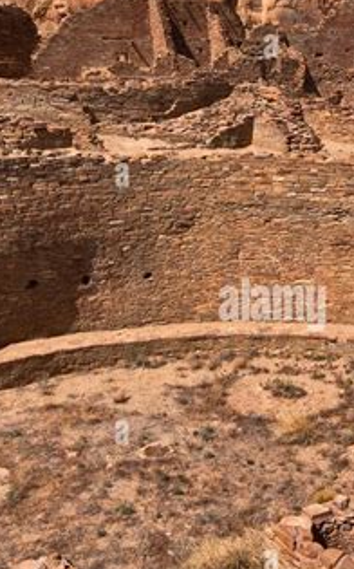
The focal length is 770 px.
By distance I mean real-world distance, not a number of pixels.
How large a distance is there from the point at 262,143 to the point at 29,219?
563 cm

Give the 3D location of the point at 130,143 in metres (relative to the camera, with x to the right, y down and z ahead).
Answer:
(-0.88, -2.80, 15.97)

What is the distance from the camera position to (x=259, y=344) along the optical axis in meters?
12.3

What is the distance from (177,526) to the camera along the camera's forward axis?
26.1 feet

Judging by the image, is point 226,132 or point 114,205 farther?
point 226,132

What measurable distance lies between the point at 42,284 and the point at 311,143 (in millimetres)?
6171

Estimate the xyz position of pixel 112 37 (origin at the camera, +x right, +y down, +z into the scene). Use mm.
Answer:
(-1667, -6674, 21922)

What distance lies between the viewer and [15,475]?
9.12 m

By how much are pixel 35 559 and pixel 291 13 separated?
25.6 meters

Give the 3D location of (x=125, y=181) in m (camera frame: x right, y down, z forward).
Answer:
(-0.77, -1.58, 12.31)

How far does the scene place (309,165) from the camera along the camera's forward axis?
12.5 m

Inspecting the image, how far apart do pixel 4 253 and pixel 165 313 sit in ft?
9.16

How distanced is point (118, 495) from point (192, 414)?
7.05 feet

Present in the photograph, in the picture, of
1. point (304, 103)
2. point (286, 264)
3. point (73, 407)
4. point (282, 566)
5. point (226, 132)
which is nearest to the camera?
point (282, 566)

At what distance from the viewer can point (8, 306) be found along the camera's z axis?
39.5 ft

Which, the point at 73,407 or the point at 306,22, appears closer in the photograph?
the point at 73,407

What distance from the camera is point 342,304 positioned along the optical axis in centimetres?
1279

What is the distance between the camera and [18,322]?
12.2 metres

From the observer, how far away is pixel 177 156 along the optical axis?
13.0m

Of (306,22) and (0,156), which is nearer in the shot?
(0,156)

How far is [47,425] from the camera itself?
10.3 m

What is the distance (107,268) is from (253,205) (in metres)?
2.61

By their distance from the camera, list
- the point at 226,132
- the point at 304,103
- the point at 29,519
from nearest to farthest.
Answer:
the point at 29,519 < the point at 226,132 < the point at 304,103
